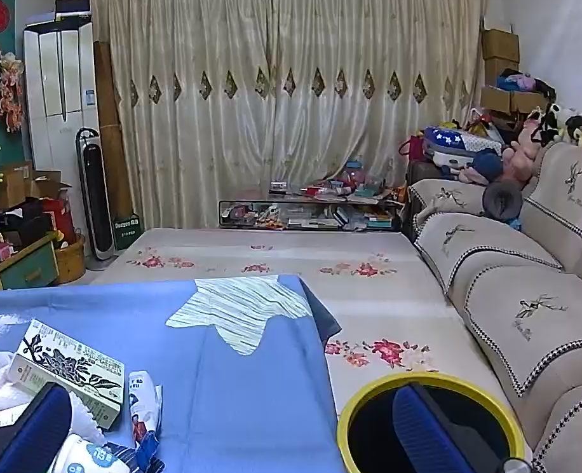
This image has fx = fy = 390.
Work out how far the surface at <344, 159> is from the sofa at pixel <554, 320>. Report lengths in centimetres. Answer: 216.5 cm
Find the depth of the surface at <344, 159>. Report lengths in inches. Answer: 115.2 in
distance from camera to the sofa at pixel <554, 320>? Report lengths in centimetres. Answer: 95.0 cm
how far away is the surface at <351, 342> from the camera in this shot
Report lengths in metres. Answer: 1.379 m
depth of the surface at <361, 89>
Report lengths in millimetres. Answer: 2730 mm
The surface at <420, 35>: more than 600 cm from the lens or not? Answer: no
